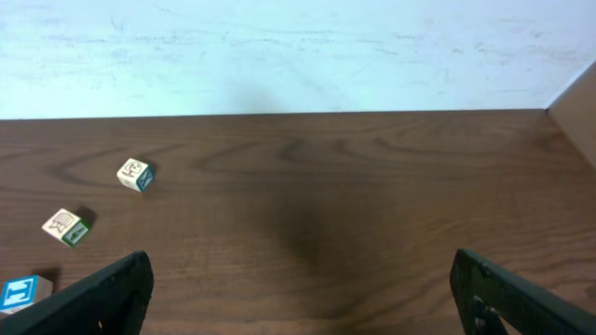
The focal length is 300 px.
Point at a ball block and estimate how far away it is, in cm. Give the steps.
Pixel: (65, 226)
Endpoints: (52, 217), (81, 237)
Span in the image = sqrt((81 - 52)^2 + (237 - 217)^2) = 35 px
Actual span ≈ 4.0 cm
Distance = focal length * actual span / span in the image = 300 * 4.0 / 35 = 34.3 cm
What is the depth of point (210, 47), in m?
0.419
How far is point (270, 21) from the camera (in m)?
0.401
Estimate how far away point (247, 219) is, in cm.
41.8
